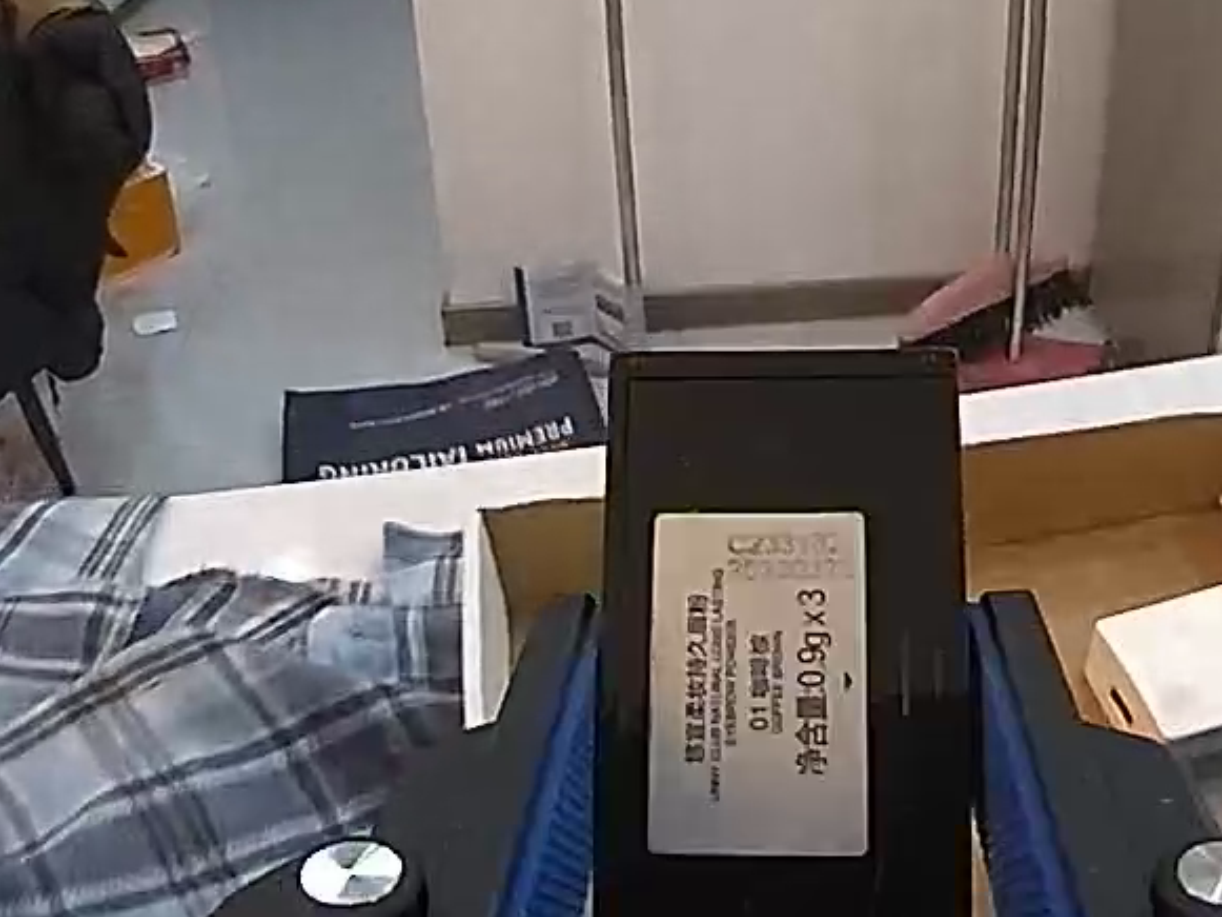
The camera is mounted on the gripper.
**What horizontal direction, left or right, takes the cardboard box seen at (1143, 510) to the white label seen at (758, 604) in this picture?
Options: left | right**
left

**Is the white label wider than 0.04 m across?
Options: No | Yes**
No

**If the robot picked up the white label and set it down at the cardboard box seen at (1143, 510), would the object move farther from the camera or closer to the camera?
Options: farther | closer**
farther

